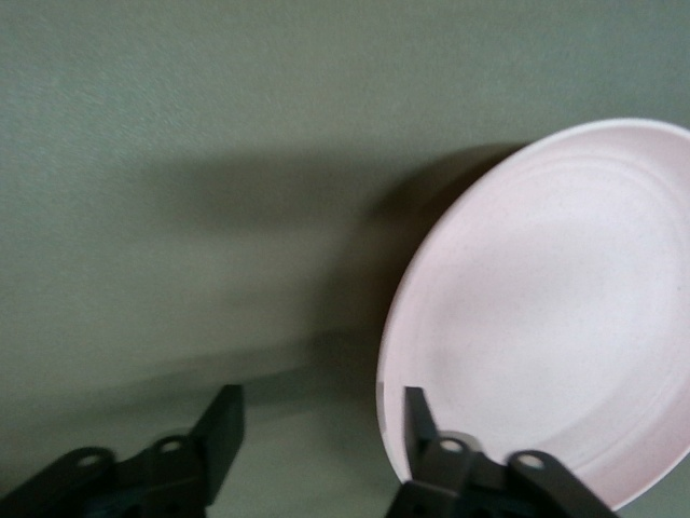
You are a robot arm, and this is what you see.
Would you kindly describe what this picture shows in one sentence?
A pale pink round plate lies on the right of a plain grey-green surface, with two black gripper fingers at the bottom and soft shadows to the plate's left.
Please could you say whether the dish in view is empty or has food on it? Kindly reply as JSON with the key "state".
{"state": "empty"}
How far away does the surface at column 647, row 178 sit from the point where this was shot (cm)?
Estimated at 19.1 centimetres.
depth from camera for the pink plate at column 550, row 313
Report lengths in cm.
Its depth is about 20.3 centimetres.
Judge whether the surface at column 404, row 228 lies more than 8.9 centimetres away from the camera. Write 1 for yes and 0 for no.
1
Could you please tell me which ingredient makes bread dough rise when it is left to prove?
Yeast
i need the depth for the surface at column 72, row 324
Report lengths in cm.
Roughly 15.3 centimetres.
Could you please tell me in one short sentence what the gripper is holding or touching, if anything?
There is nothing between the gripper's fingers, though one finger overlaps the edge of a pale pink plate.
